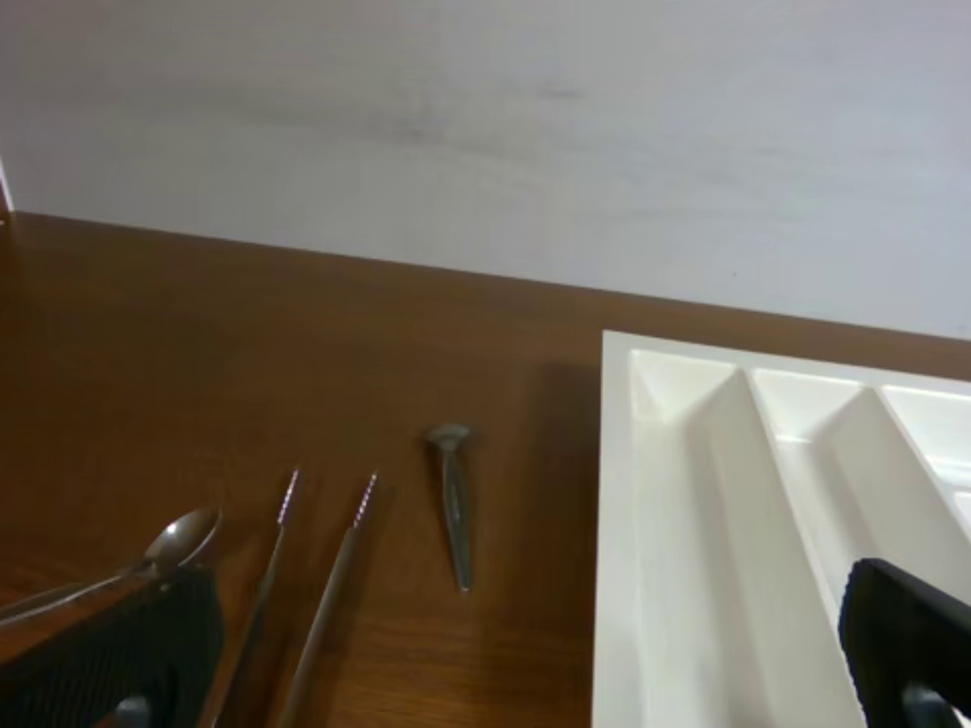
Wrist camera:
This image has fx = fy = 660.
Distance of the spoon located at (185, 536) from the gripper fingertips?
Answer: 27.2 centimetres
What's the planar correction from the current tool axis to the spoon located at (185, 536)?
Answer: 16.5 centimetres to the left / 13.5 centimetres down
